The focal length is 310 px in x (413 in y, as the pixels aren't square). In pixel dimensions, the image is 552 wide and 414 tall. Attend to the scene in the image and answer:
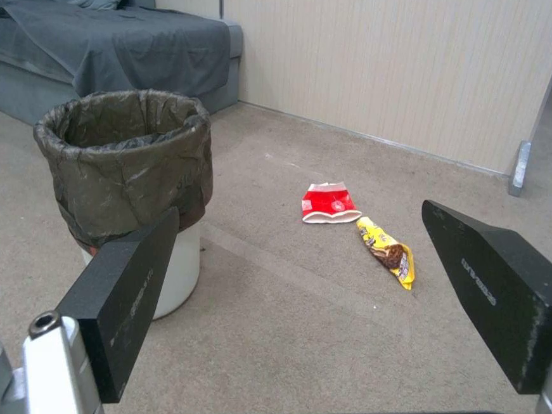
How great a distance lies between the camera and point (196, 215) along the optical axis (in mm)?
570

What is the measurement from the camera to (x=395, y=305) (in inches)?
25.75

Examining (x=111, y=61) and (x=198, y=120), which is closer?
(x=198, y=120)

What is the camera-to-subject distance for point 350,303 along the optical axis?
0.650 metres

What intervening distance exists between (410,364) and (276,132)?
0.951 metres

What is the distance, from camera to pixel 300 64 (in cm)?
144.5

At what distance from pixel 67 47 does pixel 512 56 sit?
1460 mm

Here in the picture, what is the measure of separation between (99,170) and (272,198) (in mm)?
576

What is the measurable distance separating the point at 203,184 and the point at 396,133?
1.029m

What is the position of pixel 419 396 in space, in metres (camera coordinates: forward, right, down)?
(0.509, 0.239, 0.236)

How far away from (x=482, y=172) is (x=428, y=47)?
42.3 centimetres

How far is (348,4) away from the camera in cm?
126.6

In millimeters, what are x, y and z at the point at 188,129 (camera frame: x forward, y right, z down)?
(488, -138, -91)

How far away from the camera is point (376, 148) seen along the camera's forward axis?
51.19 inches

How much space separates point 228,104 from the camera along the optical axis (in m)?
1.578

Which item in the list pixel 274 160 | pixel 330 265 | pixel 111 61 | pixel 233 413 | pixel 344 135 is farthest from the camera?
pixel 344 135

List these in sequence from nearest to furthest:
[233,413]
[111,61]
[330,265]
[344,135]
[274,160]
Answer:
[233,413] < [330,265] < [111,61] < [274,160] < [344,135]

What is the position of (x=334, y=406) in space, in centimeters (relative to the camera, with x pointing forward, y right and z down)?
(48.5, 9.3, 23.7)

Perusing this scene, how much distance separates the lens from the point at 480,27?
3.574 feet

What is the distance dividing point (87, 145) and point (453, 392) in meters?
0.730

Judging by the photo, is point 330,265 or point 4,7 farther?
point 4,7

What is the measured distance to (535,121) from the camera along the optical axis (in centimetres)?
110.3
